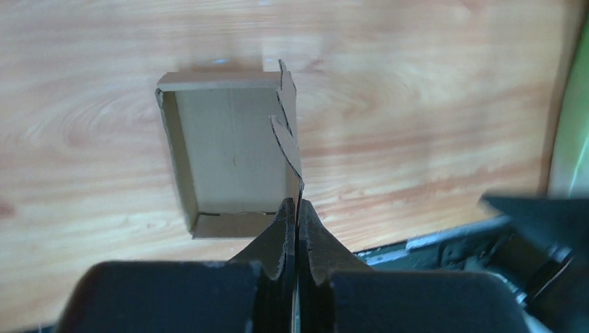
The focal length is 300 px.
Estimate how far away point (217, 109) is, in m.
0.232
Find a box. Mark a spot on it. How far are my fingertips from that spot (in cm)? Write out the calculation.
Where the fingertips would meet: pixel (297, 204), depth ≈ 14.9 cm
Box: pixel (228, 110), depth ≈ 23.3 cm
Ahead = object depth − fingertip depth = 23.3 − 14.9 = 8.4 cm
Right of the fingertips ≈ -5.4 cm
Down from the fingertips ≈ -6.3 cm
Total distance = √(ahead² + right² + down²) = √(8.4² + (-5.4)² + (-6.3)²) = 11.8 cm
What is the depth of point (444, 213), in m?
0.360
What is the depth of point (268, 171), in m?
0.260
